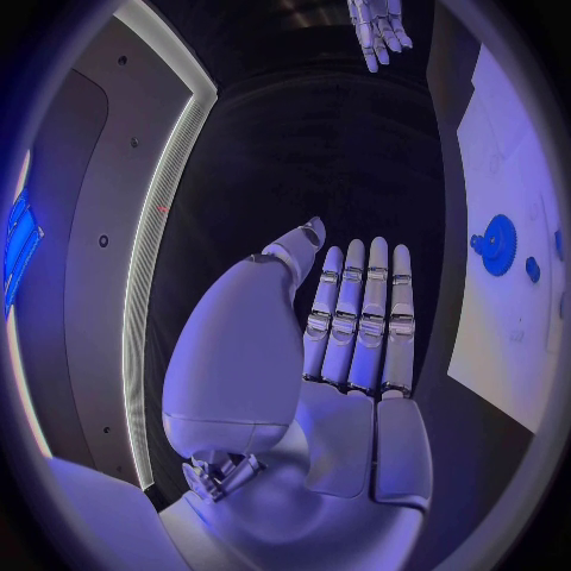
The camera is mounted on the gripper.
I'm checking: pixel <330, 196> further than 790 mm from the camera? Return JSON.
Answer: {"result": false}
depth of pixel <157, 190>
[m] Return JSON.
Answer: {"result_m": 1.026}
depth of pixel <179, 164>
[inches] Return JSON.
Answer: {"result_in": 42.7}
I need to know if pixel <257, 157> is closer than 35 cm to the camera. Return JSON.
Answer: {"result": false}
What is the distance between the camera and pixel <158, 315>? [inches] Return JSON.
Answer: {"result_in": 40.0}
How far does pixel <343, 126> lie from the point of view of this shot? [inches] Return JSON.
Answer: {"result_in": 23.7}
